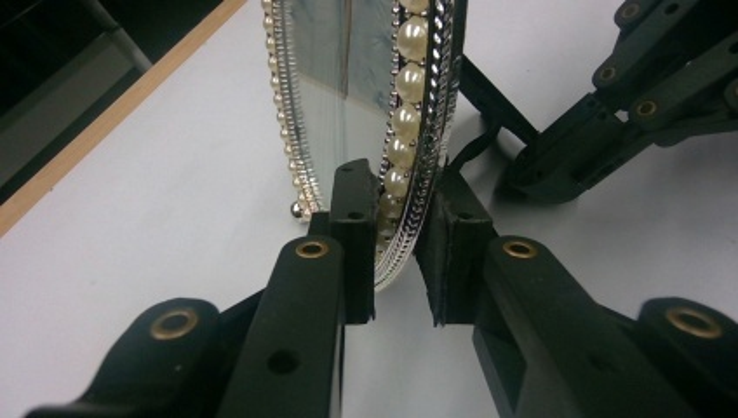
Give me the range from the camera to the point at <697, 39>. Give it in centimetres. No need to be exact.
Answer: The camera is 12cm from the point at <697, 39>.
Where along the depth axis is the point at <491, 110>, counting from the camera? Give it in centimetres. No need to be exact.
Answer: Its depth is about 17cm.
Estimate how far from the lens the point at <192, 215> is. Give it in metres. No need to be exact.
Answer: Approximately 0.23m.
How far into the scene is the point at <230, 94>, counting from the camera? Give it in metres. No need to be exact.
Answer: Approximately 0.31m.
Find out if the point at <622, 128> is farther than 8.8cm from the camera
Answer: Yes
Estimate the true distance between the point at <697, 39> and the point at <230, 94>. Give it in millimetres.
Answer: 295mm
